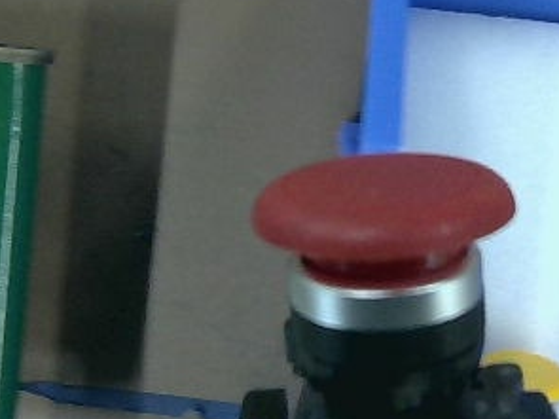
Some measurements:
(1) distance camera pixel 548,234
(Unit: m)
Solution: 0.368 metres
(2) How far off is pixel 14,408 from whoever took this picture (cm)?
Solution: 35.3 centimetres
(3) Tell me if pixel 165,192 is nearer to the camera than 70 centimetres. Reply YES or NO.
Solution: YES
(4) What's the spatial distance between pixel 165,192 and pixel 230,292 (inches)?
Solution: 2.1 inches
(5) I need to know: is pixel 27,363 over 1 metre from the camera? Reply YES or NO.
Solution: NO
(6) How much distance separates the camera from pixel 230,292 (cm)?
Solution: 40.8 centimetres
